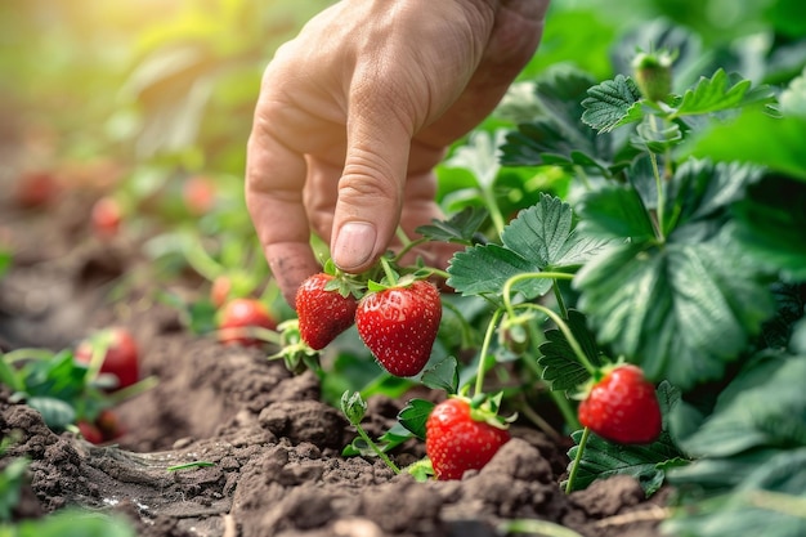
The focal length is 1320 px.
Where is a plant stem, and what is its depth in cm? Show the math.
Pixel: (658, 187)
Edge pixels: (652, 116), (662, 241)
Span in the image = √((662 − 652)² + (241 − 116)²) = 125 px
Physical span ≈ 4.6 cm
Distance = focal length × physical span / span in the image = 1320 × 4.6 / 125 = 48.6 cm
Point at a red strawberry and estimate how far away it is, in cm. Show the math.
Pixel: (401, 326)
Edge pixels: (392, 374), (415, 281)
Span in the image = √((415 − 392)² + (374 − 281)²) = 96 px
Physical span ≈ 3.8 cm
Distance = focal length × physical span / span in the image = 1320 × 3.8 / 96 = 52.2 cm
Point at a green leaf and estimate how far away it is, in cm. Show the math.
Pixel: (675, 307)
Edge pixels: (582, 296), (770, 314)
Span in the image = √((770 − 582)² + (314 − 296)²) = 189 px
Physical span ≈ 6.5 cm
Distance = focal length × physical span / span in the image = 1320 × 6.5 / 189 = 45.4 cm
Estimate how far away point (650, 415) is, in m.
0.474
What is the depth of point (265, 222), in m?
0.632
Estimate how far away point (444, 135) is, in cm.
69.6
